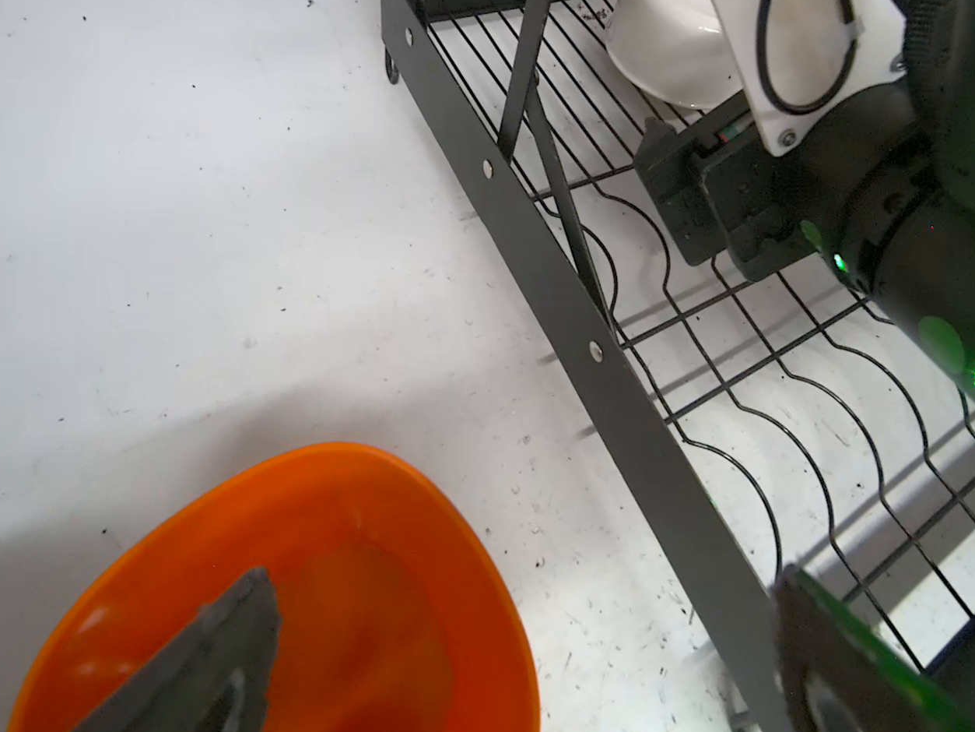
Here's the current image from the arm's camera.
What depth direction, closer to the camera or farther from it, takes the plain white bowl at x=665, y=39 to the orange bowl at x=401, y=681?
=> closer
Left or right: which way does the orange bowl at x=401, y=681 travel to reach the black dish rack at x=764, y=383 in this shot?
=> right
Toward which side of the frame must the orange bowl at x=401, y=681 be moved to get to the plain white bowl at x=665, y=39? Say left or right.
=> right
